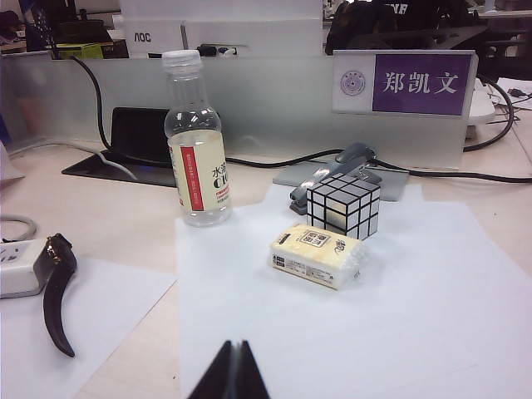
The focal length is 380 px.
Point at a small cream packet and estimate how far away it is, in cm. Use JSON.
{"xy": [317, 255], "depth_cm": 35.6}
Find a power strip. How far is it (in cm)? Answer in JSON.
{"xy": [17, 266], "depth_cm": 36.3}
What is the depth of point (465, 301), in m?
0.33
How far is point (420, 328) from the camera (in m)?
0.31
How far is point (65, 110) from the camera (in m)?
0.79
